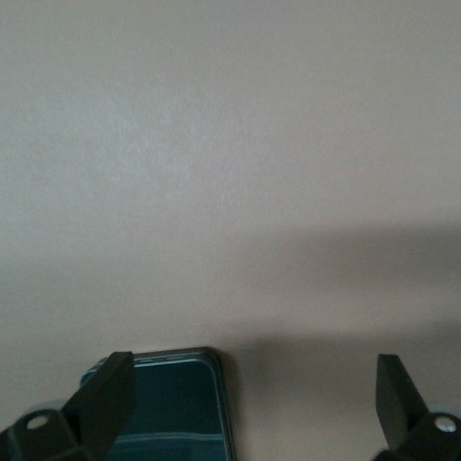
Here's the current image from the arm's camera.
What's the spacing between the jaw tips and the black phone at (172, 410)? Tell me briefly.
The distance separating the black phone at (172, 410) from the fingertips is 7.9 centimeters.

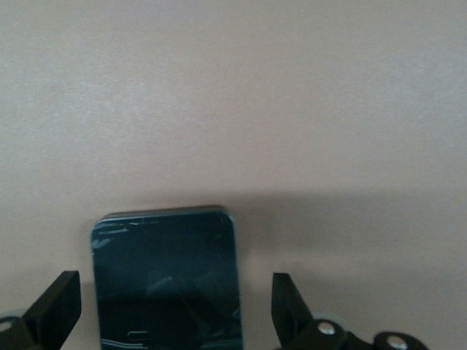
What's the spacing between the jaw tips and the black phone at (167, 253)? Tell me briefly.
The distance separating the black phone at (167, 253) from the fingertips is 1.5 centimeters.

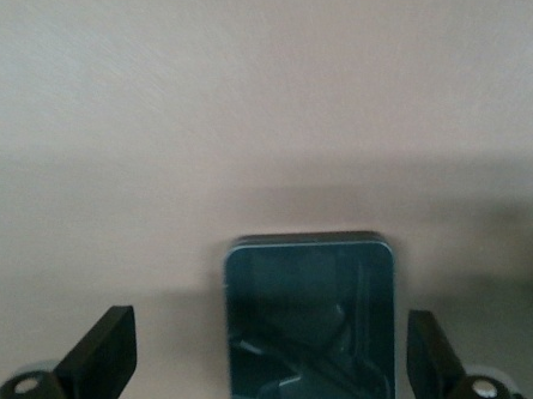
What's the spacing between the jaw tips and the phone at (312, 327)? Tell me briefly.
The distance separating the phone at (312, 327) from the fingertips is 4.2 centimeters.

